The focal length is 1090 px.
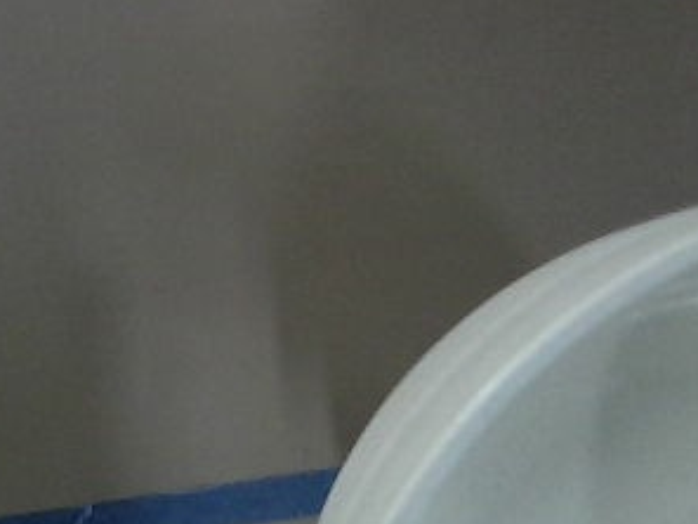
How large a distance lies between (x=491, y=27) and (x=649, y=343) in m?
0.07

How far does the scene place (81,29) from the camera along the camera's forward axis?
0.19m

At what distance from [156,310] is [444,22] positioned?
2.97 inches

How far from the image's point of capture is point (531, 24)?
213 mm

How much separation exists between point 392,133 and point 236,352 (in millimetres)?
51

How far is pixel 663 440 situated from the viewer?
0.700 feet

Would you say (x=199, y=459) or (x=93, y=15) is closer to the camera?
(x=93, y=15)

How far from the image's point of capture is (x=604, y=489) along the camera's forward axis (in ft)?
0.70

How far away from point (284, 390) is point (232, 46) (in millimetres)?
67

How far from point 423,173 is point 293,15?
0.04 meters

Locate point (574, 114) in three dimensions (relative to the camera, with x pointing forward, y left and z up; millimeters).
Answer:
(219, -42, 28)

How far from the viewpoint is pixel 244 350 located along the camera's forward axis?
0.21 metres

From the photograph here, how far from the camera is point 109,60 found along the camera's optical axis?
0.19 meters

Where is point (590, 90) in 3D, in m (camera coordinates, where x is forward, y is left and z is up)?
(0.219, -0.045, 0.032)

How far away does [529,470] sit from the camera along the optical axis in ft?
0.68

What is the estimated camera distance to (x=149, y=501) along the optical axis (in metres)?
0.21

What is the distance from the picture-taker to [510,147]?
0.712ft

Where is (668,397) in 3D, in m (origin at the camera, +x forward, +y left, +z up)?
(0.212, -0.059, -0.025)

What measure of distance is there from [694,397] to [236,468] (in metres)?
0.09
